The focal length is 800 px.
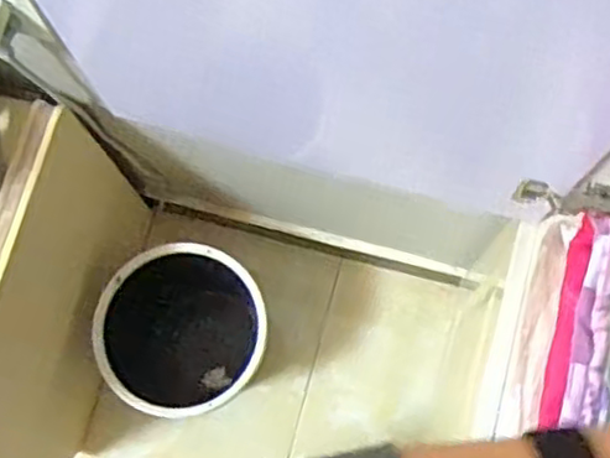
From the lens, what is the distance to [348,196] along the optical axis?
1.322m

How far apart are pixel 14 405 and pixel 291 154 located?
1.775 feet

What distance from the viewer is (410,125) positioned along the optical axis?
1297 millimetres

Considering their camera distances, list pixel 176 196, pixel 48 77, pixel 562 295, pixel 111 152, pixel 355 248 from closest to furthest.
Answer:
pixel 562 295 → pixel 48 77 → pixel 111 152 → pixel 176 196 → pixel 355 248

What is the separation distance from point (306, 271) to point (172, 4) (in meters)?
0.513

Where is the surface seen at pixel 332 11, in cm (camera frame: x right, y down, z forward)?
(4.1, -32.7, 119.9)

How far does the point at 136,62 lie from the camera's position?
1.045 meters

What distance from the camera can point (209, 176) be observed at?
1.209 m

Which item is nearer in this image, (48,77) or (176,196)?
(48,77)

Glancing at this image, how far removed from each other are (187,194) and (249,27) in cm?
26.8

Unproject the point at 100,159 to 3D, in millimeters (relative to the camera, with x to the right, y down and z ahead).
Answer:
(-272, -93, 1077)

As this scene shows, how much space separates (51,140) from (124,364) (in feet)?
1.398

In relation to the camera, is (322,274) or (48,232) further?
(322,274)

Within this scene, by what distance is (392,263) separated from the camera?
1399 millimetres

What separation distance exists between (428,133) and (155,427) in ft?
2.106

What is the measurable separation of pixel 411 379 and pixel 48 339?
703 mm

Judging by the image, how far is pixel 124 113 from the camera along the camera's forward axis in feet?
3.472

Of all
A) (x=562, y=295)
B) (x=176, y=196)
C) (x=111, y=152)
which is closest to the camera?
(x=562, y=295)

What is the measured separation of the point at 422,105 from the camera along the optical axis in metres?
1.289

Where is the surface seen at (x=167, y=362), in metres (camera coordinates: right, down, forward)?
(-0.226, 0.219, 1.324)

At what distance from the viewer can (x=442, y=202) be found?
4.414 feet

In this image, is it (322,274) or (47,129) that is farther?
(322,274)

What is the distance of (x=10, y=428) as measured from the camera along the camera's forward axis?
1.046 m
